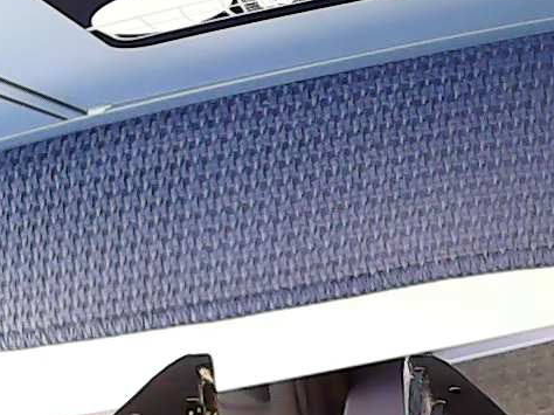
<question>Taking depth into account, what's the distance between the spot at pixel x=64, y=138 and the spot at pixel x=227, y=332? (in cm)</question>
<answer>It comes to 8.7 centimetres.</answer>
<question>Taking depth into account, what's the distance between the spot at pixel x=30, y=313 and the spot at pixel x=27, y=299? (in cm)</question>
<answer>It comes to 0.5 centimetres.</answer>
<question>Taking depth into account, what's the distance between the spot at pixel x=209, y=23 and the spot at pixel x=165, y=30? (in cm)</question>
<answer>It comes to 1.1 centimetres.</answer>
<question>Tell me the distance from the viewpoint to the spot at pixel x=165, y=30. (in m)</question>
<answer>It's 0.185 metres away.</answer>
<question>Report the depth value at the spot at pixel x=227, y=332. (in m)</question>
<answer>It's 0.274 metres away.</answer>
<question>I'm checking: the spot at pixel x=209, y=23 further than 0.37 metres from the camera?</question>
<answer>nope</answer>
